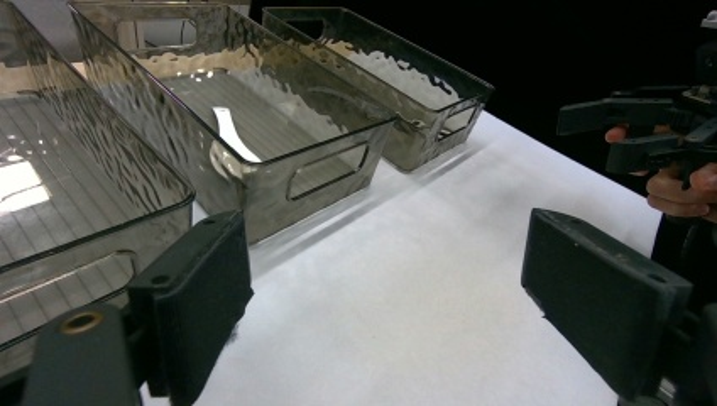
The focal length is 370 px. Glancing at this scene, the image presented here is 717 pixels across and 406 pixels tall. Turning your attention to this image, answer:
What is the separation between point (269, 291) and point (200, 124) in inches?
4.59

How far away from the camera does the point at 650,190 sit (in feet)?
1.012

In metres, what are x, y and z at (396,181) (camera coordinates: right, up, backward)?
(0.039, 0.022, -0.375)

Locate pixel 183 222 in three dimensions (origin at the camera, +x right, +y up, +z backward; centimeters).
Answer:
(-8.8, -1.0, -18.4)

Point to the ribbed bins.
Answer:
[256,127]

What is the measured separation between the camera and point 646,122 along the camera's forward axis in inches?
12.07

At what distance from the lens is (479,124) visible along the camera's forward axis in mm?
543

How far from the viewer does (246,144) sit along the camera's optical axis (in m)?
0.352

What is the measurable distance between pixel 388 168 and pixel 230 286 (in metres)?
0.314

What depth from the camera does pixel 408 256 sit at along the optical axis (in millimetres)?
300

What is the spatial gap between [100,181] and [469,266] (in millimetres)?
294

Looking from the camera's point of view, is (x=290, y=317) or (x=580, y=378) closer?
(x=290, y=317)

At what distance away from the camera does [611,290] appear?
0.069m

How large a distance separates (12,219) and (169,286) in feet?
0.806

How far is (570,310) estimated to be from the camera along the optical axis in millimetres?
79

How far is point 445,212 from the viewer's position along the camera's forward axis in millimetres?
358

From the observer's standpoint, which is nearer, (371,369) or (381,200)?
(371,369)
